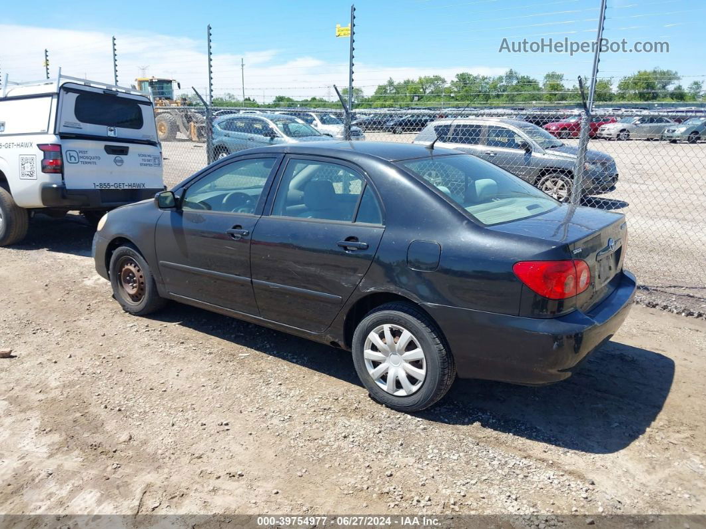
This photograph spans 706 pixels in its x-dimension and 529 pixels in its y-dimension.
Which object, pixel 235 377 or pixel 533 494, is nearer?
pixel 533 494

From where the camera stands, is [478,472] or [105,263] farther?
[105,263]

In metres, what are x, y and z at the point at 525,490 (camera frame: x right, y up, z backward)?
(0.87, -1.14, -2.83)

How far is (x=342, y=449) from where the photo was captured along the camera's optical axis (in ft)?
10.5

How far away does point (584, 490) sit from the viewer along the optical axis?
2.83m

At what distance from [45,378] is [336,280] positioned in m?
2.22

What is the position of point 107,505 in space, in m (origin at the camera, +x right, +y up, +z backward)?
(-1.20, -1.17, -2.73)

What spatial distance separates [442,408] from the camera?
3615 millimetres

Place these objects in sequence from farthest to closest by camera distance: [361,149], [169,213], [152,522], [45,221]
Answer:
[45,221], [169,213], [361,149], [152,522]

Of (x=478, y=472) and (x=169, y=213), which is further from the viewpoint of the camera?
(x=169, y=213)

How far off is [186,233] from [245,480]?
226cm

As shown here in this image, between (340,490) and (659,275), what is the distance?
5119mm

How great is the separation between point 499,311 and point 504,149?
801 centimetres

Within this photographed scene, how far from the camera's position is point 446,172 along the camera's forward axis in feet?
12.7

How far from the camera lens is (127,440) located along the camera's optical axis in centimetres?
327

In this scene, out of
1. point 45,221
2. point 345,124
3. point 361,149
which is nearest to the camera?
point 361,149

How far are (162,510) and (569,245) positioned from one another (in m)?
2.49

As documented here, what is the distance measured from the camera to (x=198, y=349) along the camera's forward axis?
4516 millimetres

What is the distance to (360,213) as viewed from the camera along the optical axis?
3.66m

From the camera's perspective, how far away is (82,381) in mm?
3961

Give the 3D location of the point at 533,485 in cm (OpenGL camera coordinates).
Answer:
(92, -113, -287)

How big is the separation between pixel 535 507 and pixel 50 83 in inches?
286

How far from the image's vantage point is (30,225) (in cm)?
884
